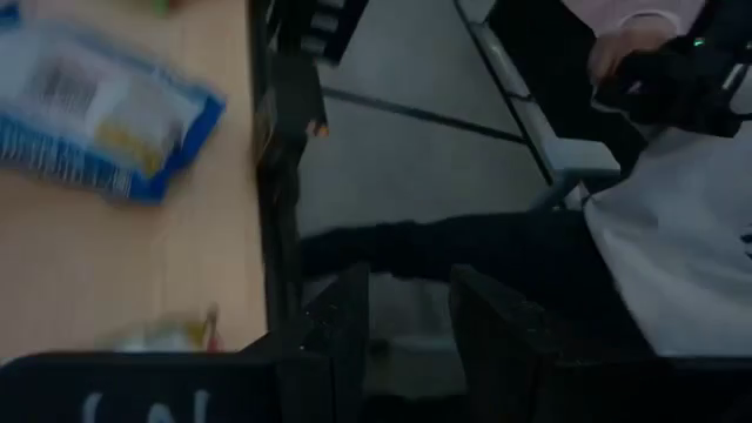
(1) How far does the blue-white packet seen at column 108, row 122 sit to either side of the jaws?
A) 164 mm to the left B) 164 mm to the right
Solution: A
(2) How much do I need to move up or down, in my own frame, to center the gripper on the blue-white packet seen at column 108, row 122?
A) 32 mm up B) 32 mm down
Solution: A
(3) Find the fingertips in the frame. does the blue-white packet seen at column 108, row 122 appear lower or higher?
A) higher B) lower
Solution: A
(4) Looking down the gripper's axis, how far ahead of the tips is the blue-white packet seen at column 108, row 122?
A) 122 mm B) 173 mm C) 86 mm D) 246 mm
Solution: A
